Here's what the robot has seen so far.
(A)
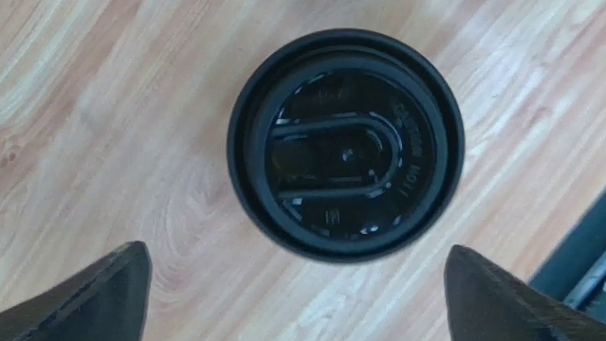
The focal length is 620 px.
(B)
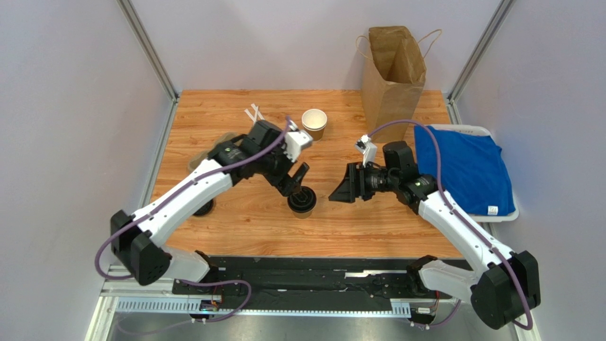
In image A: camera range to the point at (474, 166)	337 millimeters.
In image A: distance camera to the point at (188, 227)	331 millimeters.
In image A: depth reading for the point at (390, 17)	320 millimeters.
